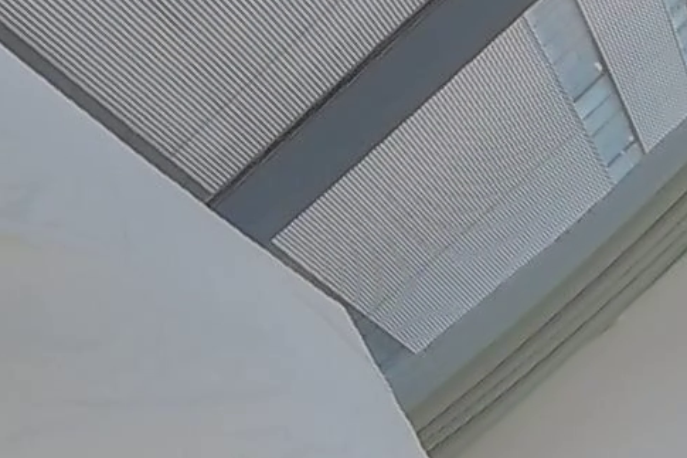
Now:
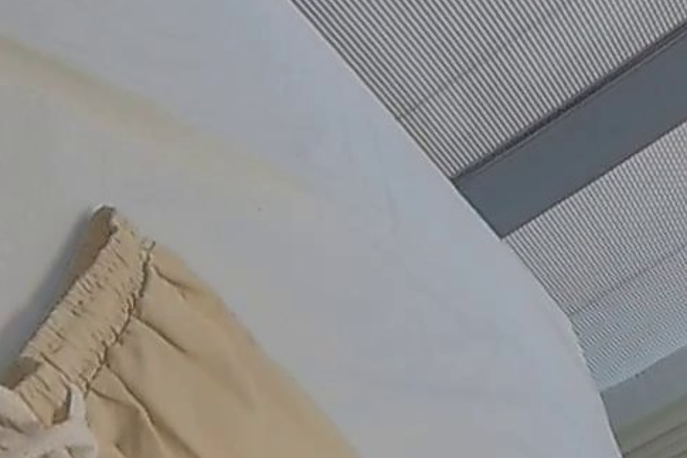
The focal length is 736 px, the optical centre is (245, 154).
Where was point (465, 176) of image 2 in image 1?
[233, 181]
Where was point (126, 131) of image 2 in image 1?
out of view
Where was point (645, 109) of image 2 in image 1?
[407, 86]
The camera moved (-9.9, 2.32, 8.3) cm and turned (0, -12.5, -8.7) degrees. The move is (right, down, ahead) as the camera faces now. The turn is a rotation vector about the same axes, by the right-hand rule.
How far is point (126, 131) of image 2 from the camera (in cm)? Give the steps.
In image 1: out of view, so can't triangulate
Depth by eye ~ 45.8 cm
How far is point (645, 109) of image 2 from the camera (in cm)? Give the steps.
In image 1: (407, 86)
Lens distortion: too large to triangulate
Depth by eye ~ 131.5 cm
